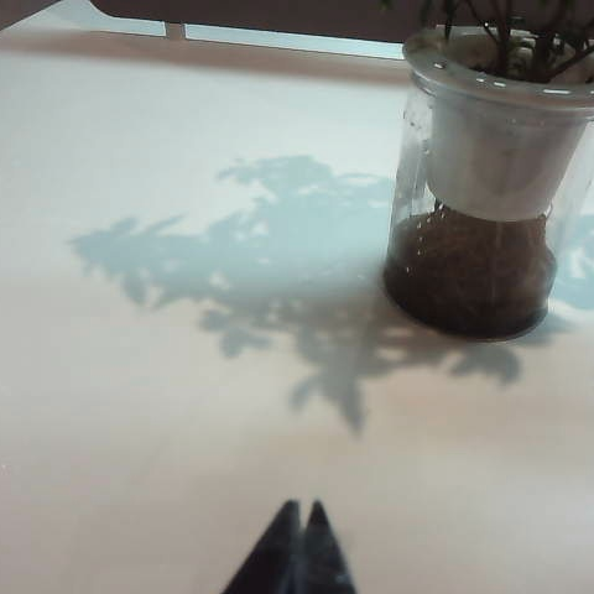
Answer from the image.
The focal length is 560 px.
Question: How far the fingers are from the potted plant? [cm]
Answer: 19.6

